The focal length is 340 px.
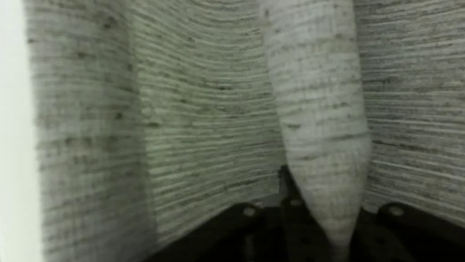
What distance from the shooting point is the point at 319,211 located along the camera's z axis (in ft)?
0.36

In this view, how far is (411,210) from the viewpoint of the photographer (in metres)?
0.12

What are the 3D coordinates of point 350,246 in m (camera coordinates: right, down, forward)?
(0.036, 0.035, 0.101)

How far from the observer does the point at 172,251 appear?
0.321 ft

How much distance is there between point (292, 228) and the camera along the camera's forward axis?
4.01 inches

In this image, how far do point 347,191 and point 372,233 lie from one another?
0.01 metres

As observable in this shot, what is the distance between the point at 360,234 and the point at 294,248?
2.2 cm

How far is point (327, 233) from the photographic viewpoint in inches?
4.35

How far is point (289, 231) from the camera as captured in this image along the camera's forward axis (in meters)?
0.10

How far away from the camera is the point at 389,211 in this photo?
11.8 cm

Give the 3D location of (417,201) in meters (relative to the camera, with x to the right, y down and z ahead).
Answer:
(0.086, 0.033, 0.155)

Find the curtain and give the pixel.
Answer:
[215, 92]

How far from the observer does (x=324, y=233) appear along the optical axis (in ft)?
0.34
